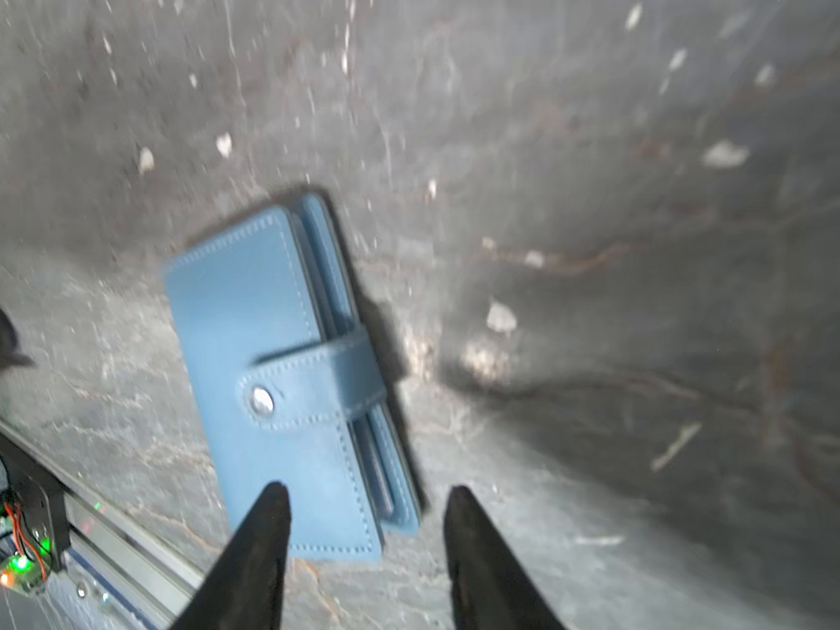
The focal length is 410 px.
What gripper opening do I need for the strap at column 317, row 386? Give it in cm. 2.1 cm
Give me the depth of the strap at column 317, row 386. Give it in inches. 4.8 in
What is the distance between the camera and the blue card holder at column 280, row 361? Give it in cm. 12.6 cm
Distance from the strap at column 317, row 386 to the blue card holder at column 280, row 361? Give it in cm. 1.4 cm
